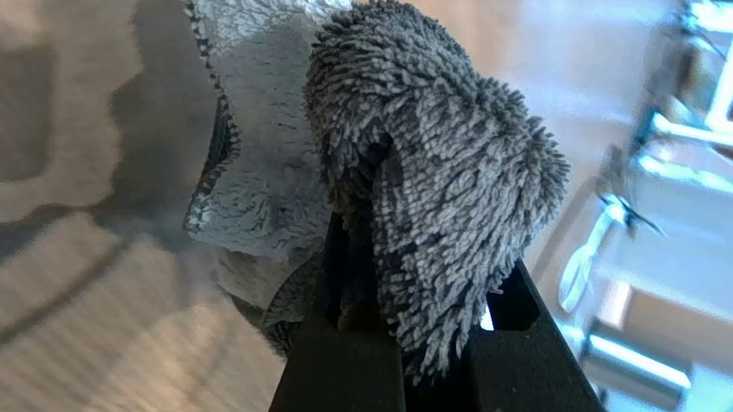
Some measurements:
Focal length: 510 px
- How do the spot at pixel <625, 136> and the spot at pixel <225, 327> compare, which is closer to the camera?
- the spot at pixel <225, 327>
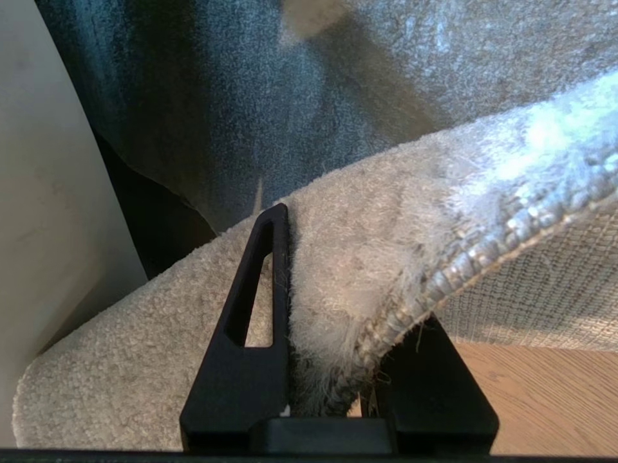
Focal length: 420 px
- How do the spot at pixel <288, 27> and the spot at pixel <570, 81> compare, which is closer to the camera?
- the spot at pixel <570, 81>
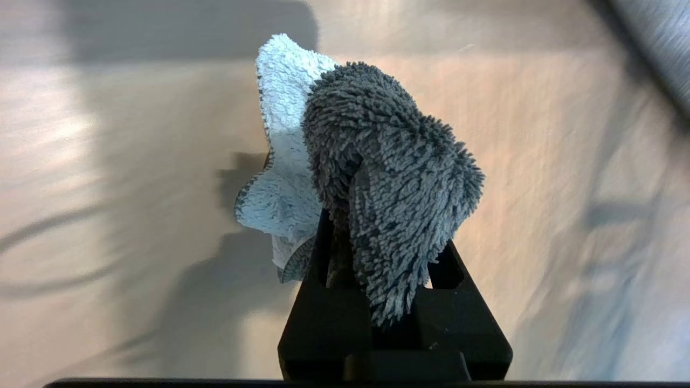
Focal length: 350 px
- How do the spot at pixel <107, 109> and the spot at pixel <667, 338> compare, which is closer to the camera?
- the spot at pixel <107, 109>
